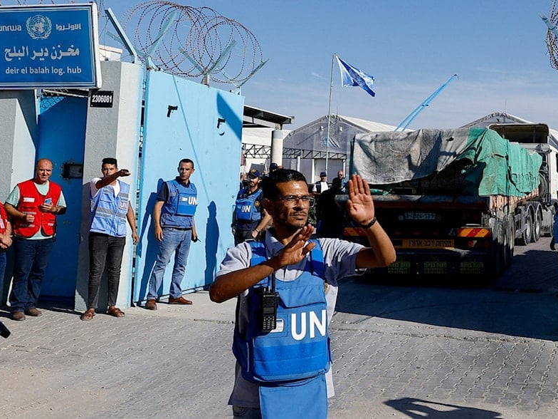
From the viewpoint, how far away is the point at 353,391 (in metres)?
5.74

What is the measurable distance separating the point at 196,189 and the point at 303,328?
6808mm

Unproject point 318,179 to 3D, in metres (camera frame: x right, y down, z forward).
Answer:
(2.12, -1.62, 38.42)

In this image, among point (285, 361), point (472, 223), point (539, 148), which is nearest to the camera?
point (285, 361)

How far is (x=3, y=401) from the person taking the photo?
5.47 meters

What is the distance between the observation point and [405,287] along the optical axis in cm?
1118

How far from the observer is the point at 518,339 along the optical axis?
7.40 meters

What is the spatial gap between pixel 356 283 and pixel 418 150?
93.2 inches

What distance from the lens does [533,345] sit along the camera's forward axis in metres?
7.19

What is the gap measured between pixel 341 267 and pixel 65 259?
6.70m

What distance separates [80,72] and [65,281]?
263cm

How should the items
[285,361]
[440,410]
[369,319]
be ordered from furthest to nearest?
[369,319] → [440,410] → [285,361]

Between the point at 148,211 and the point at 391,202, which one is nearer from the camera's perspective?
the point at 148,211

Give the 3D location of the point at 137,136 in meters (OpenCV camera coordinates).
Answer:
(-1.71, -0.88, 8.69)

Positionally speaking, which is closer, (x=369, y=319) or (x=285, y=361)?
(x=285, y=361)

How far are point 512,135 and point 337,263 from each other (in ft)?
58.2

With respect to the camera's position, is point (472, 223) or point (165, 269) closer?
point (165, 269)

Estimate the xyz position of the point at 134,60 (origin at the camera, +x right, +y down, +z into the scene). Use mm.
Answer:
(-1743, -1797, 8711)

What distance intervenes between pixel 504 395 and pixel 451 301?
4.16m

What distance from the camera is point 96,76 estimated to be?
832 centimetres

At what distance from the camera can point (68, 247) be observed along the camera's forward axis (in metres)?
9.06

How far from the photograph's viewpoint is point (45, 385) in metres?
5.87

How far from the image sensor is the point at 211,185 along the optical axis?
10.3 metres
